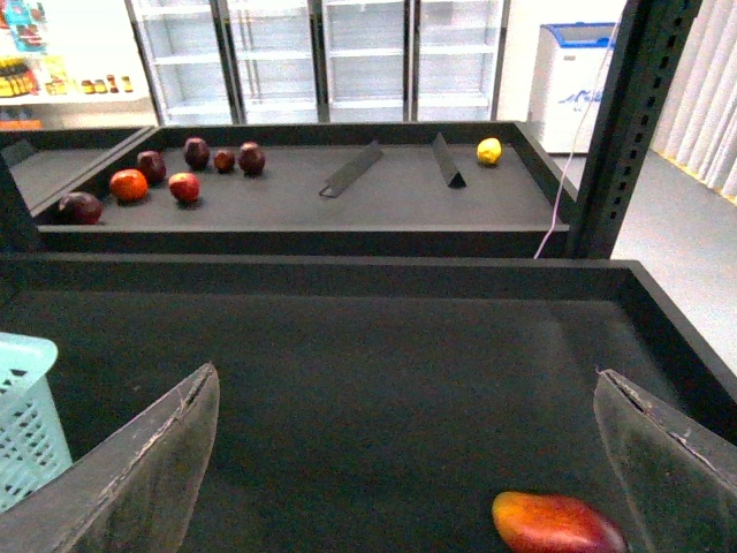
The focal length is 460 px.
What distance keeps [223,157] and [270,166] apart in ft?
0.447

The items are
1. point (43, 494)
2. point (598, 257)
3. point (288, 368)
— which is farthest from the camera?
point (598, 257)

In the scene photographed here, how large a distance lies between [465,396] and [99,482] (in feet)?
1.951

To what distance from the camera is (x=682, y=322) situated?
25.26 inches

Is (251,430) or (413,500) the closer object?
(413,500)

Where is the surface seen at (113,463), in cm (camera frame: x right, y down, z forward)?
(-3.9, 2.8, 6.9)

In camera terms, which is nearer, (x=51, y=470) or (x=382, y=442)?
(x=51, y=470)

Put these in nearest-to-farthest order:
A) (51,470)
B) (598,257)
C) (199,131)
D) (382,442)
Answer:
(51,470) → (382,442) → (598,257) → (199,131)

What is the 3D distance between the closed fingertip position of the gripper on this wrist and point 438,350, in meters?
0.611

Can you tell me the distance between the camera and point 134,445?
0.240 ft

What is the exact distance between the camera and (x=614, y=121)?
2.296 feet

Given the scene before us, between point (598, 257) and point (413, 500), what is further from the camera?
point (598, 257)

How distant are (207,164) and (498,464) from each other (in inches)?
49.08

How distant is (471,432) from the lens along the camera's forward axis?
0.569 metres

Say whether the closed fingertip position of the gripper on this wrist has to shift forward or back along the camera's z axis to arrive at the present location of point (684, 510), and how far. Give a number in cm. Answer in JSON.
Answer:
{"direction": "back", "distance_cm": 2.5}

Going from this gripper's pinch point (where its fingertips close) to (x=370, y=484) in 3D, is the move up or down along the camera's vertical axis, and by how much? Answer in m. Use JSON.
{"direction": "down", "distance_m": 0.204}

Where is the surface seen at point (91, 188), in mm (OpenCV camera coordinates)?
(-723, -245, 1188)

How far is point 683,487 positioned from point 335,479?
489mm

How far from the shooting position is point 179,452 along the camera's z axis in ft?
0.265

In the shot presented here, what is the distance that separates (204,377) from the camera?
3.50 inches

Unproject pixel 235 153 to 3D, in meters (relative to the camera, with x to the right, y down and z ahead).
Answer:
(-0.431, -0.416, 1.484)

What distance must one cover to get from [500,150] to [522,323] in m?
0.769

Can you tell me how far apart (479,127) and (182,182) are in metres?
0.945

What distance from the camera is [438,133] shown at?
152.3 centimetres

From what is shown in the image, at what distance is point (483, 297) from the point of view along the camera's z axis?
806mm

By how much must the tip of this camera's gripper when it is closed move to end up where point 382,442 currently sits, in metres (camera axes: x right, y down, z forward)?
(0.010, 0.174, 0.459)

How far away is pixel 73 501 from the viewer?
6.2 cm
